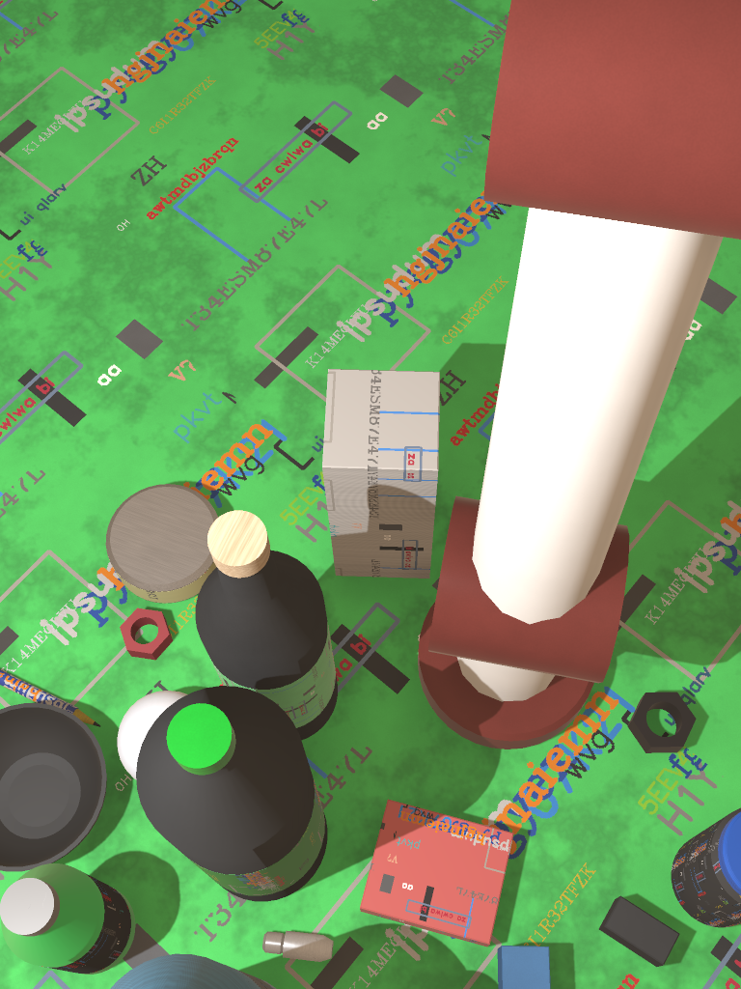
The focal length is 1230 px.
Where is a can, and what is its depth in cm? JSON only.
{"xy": [162, 543], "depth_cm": 90.1}
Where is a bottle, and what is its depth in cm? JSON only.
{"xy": [234, 791], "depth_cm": 59.3}
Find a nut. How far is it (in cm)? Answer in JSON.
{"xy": [672, 707], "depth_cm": 86.7}
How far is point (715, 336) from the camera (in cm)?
100.2
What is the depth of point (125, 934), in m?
0.800
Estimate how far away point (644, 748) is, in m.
0.866
